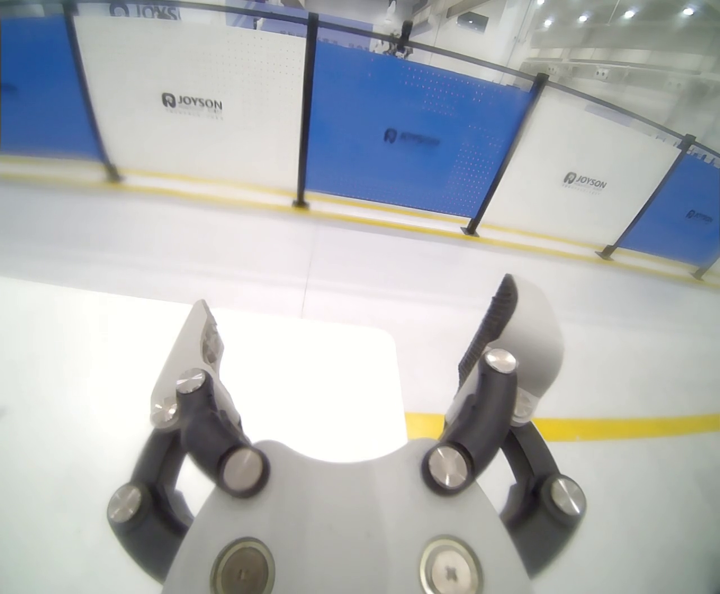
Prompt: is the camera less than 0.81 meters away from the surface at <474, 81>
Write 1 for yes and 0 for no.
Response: 0

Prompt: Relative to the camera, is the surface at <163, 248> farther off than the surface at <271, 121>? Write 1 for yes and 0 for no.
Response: 0

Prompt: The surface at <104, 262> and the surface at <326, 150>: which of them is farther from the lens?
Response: The surface at <326, 150>

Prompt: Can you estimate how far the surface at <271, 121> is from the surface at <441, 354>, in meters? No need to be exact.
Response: 1.8 meters

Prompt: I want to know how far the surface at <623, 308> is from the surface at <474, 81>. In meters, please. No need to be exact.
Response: 1.9 meters

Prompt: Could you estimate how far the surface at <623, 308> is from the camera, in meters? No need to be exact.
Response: 1.8 meters

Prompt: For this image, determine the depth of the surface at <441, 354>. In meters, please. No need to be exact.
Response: 1.3 meters

